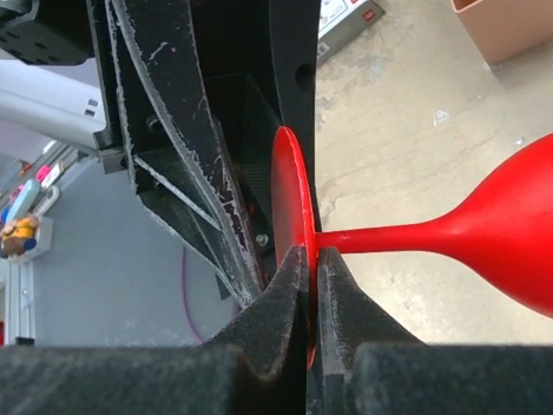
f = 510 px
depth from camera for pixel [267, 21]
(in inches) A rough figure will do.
7
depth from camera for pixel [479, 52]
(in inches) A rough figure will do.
18
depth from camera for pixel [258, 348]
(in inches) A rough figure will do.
3
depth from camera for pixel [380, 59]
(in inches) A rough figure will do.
22
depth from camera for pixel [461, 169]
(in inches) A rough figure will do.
18
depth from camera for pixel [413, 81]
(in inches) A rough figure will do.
21
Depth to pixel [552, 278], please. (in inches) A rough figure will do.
5
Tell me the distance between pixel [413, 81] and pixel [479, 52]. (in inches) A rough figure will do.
3
